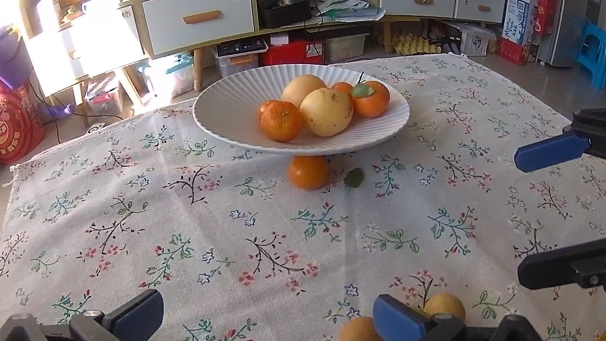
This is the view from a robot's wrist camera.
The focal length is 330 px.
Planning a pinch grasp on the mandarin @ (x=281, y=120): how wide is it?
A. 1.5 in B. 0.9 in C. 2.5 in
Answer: A. 1.5 in
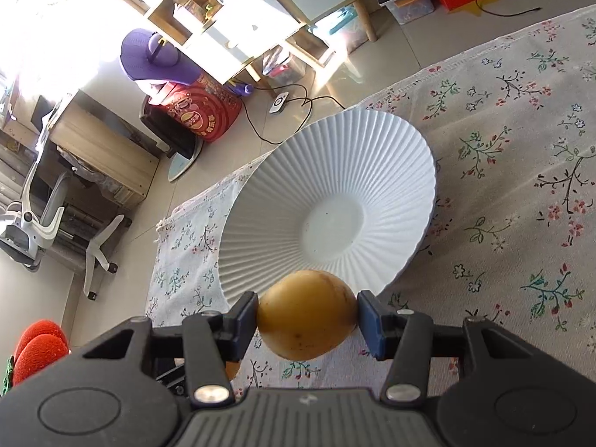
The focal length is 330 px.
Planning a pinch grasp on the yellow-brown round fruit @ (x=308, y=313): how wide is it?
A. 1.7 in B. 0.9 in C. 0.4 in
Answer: A. 1.7 in
